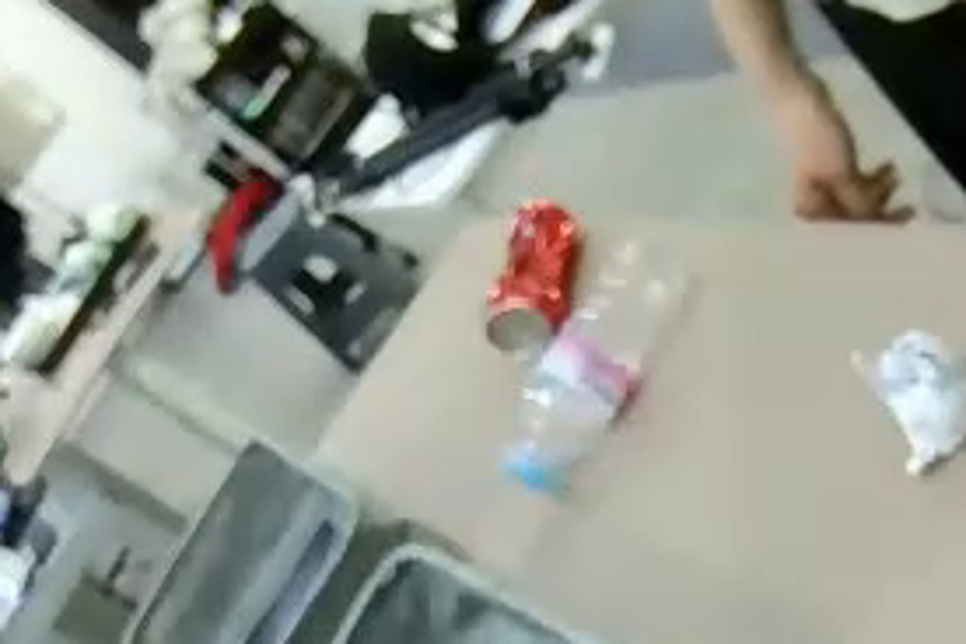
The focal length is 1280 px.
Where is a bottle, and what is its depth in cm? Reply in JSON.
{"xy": [579, 390], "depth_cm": 85.9}
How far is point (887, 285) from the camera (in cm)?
68.6
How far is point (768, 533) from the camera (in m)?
0.674
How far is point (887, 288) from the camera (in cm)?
68.4
